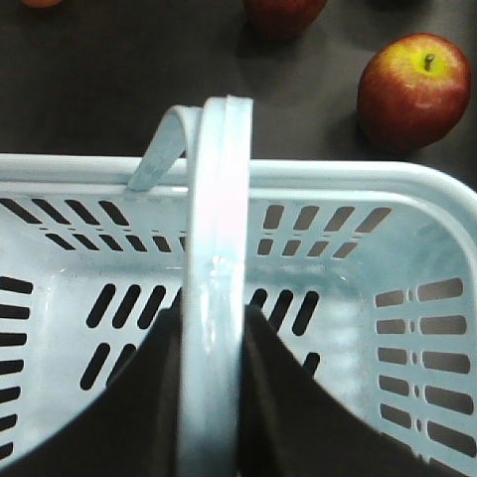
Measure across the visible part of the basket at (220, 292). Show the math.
True size: about 7.5 cm
Endpoints: (220, 98), (220, 438)
Apparent size = 438 - 98 = 340 px
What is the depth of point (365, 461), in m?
0.060
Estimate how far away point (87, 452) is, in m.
0.062
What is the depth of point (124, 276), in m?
0.349
